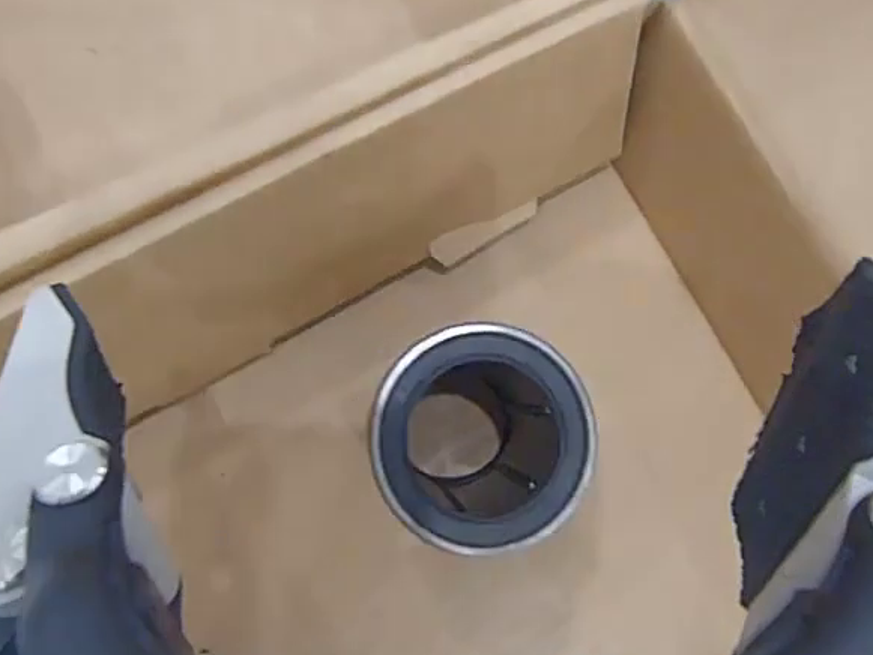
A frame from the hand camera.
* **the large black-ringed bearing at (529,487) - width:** 49mm.
